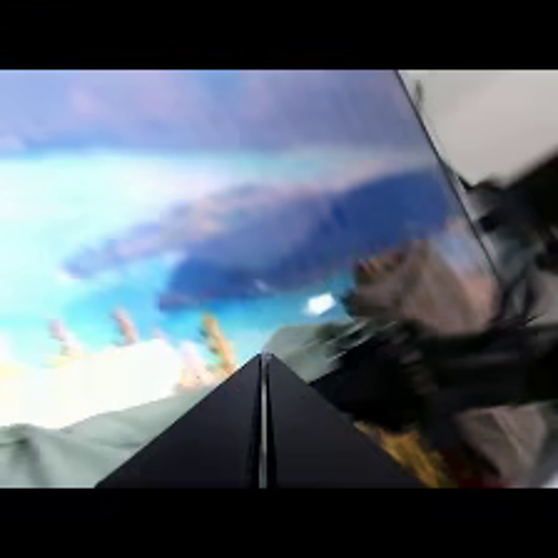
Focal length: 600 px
Query: Looking at this photo, is the surface at x=394, y=98 or the surface at x=367, y=203 farther from where the picture was taken?
Result: surface at x=394, y=98
Query: Find the depth of the surface at x=345, y=113. I need it in centimeters.
Result: 96.4
Query: What's the distance from my viewpoint to the surface at x=118, y=265 in centimeters?
Result: 65.8
Query: In terms of depth, which comes first from the camera: the surface at x=93, y=402 or the surface at x=280, y=183?
Result: surface at x=93, y=402
Query: Estimate the real-world distance between the surface at x=345, y=113 and the surface at x=367, y=203. I need it in centimeters.
Result: 16.0
Query: Estimate the real-world distance between the surface at x=369, y=128 and the surface at x=394, y=98. I need it in centimeters.
Result: 11.6
